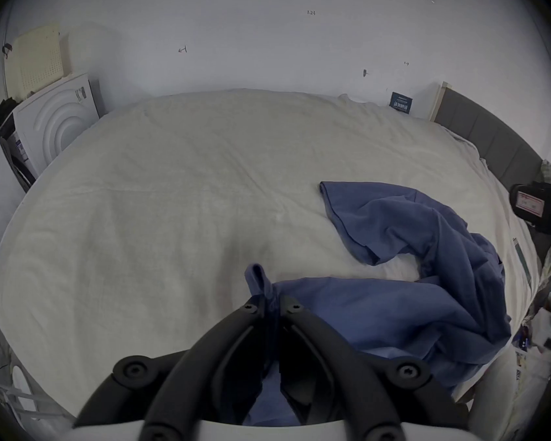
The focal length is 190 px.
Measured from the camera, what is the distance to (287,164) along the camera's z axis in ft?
0.943

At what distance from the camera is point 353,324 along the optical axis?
0.154 meters

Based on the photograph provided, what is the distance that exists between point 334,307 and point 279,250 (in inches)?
3.27

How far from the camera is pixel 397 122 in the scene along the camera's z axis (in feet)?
2.044

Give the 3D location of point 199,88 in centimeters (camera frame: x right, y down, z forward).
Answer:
(-30.1, -52.5, 57.6)

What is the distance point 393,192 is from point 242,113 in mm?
359

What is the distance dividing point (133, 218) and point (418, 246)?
0.383 m

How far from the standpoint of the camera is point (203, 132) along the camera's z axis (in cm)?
31.0

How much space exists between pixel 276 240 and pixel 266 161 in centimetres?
14.0

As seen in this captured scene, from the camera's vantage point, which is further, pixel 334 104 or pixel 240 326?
pixel 334 104

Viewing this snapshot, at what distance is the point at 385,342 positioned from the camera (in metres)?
0.148

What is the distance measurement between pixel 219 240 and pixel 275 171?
13.5 cm

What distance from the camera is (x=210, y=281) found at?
170mm

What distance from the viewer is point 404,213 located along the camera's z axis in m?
0.223

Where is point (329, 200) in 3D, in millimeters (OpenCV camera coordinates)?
(73, -27, 246)

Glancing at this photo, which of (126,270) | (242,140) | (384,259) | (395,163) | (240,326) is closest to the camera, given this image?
(240,326)

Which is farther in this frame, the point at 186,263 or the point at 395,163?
the point at 395,163

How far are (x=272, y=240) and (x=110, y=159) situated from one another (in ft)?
1.079

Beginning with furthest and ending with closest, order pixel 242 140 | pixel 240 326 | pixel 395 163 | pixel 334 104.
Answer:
pixel 334 104 → pixel 395 163 → pixel 242 140 → pixel 240 326

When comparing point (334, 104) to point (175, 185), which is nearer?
point (175, 185)

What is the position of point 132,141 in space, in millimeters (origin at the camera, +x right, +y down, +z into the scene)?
(-284, -154, 275)

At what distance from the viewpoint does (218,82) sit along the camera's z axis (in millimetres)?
631

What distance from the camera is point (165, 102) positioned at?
1.304ft
